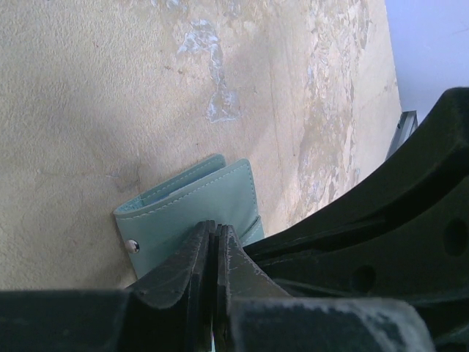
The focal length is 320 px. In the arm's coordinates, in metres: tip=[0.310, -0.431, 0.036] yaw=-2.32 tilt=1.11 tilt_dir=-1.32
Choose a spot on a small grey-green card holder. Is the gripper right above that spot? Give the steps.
Small grey-green card holder: pixel (209, 193)
Where the gripper would land: (216, 229)
Error right in the picture ≈ 0.003 m
Error up in the picture ≈ 0.016 m
Picture right, in the arm's axes = (cos(yaw), sin(yaw)) = (cos(-2.32), sin(-2.32)) = (-0.681, -0.732)
Picture up, in the arm's axes = (-sin(yaw), cos(yaw)) = (0.732, -0.681)
Move = error right × picture right + error up × picture up = 0.003 × (-0.681, -0.732) + 0.016 × (0.732, -0.681) = (0.010, -0.013) m
Goal = tip + move = (0.310, -0.431) + (0.010, -0.013) = (0.320, -0.444) m
Distance to move = √(0.010² + (-0.013)²) = 0.016 m
Lined up (within 0.02 m)? 0.016 < 0.02, so yes
